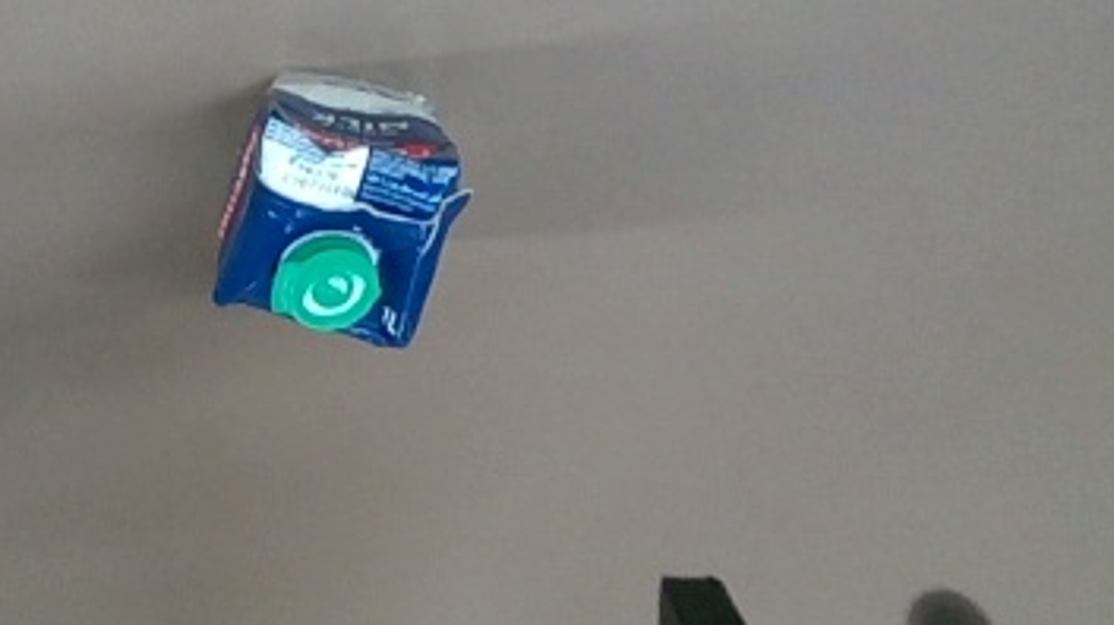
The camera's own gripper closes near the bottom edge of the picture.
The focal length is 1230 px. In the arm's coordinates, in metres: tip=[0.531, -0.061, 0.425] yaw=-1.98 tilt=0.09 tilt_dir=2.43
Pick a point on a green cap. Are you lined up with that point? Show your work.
Green cap: at (326, 279)
Where the gripper would land: (358, 199)
Gap right in the image ≈ -0.010 m
Gap up in the image ≈ -0.025 m
Image right, in the arm's axes = (cos(yaw), sin(yaw)) = (cos(-1.98), sin(-1.98)) = (-0.398, -0.917)
Image up, in the arm's axes = (-sin(yaw), cos(yaw)) = (0.917, -0.398)
Move = gap right × image right + gap up × image up = -0.010 × (-0.398, -0.917) + (-0.025) × (0.917, -0.398) = (-0.019, 0.019) m
Goal = tip + move = (0.531, -0.061) + (-0.019, 0.019) = (0.512, -0.042) m
Length of the move = √((-0.019)² + 0.019²) = 0.027 m
Lined up (within 0.02 m)? 0.027 ≥ 0.02, so no
